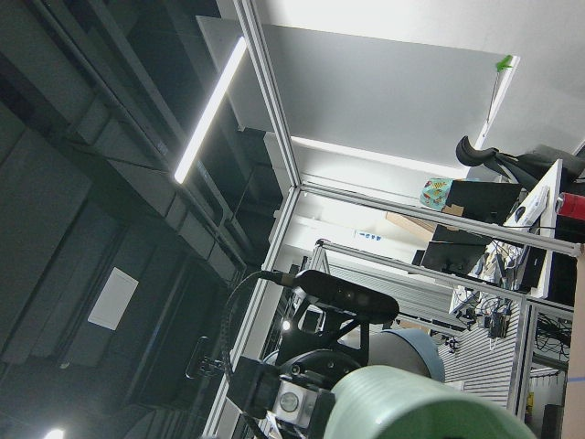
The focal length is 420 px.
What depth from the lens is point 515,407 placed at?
162.6 cm

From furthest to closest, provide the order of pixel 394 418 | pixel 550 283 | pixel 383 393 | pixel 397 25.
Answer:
1. pixel 397 25
2. pixel 550 283
3. pixel 383 393
4. pixel 394 418

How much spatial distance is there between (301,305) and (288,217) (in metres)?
1.085

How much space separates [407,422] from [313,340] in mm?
171

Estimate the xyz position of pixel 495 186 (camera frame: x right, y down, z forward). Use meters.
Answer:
(0.962, -0.151, 1.996)

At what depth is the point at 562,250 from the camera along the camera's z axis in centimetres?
126.2

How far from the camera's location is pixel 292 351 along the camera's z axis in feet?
1.130

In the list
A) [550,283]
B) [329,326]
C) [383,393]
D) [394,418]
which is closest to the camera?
[394,418]

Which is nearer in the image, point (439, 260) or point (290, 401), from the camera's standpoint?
point (290, 401)

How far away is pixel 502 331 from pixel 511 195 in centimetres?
64.0

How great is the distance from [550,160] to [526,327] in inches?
43.53

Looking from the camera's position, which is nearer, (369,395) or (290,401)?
(369,395)

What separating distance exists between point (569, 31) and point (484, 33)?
50.3cm

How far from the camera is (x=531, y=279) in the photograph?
1.878m

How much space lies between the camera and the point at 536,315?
175.7 centimetres

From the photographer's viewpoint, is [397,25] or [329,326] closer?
[329,326]

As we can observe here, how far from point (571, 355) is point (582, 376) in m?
0.087

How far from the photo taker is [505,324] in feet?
6.261

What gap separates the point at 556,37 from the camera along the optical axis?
2.765m

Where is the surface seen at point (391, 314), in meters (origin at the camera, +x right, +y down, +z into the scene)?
(0.080, 0.078, 0.342)

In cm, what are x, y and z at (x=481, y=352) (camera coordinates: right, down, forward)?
(98.7, 70.5, 220.6)

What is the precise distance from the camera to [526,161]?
2422 millimetres

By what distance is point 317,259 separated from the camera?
79.80 inches
